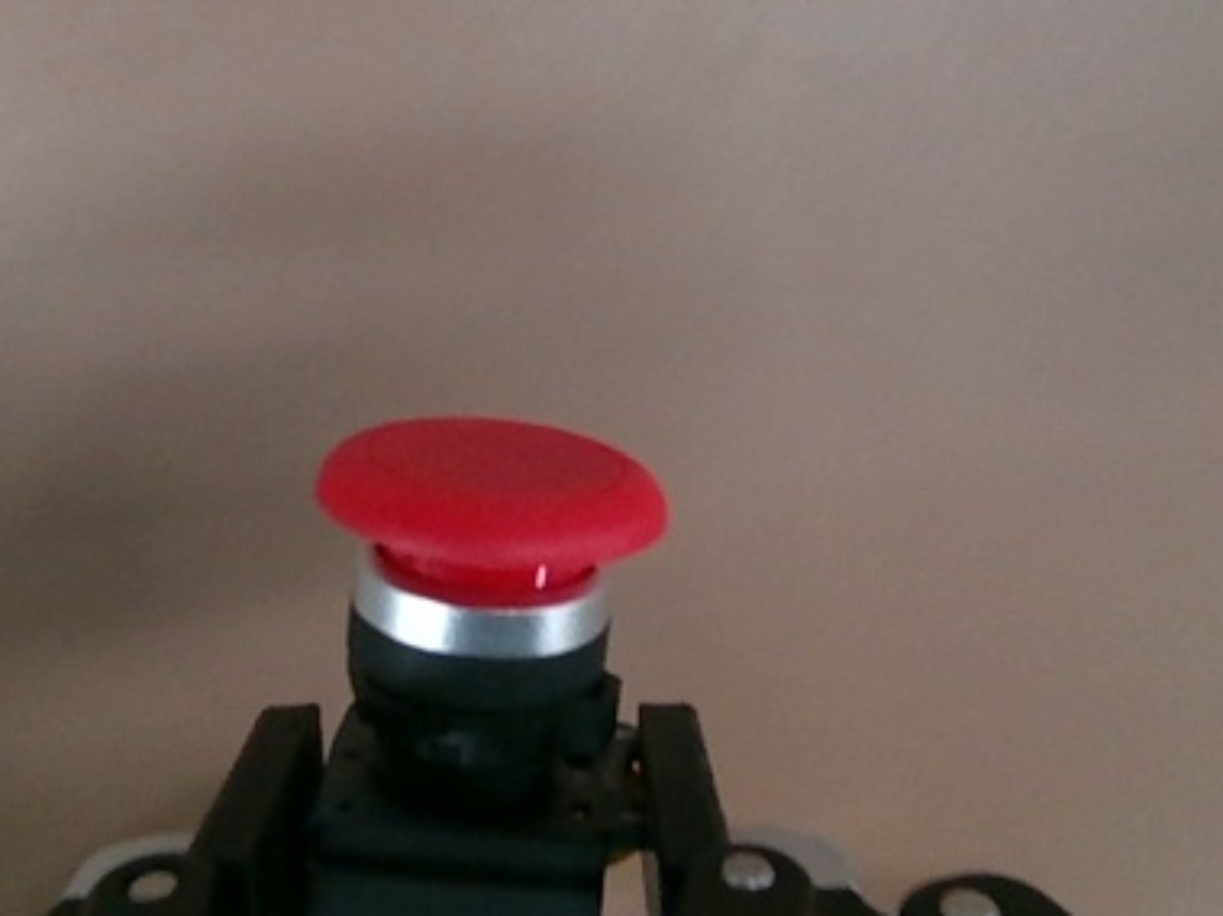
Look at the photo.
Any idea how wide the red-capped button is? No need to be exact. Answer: 4 centimeters
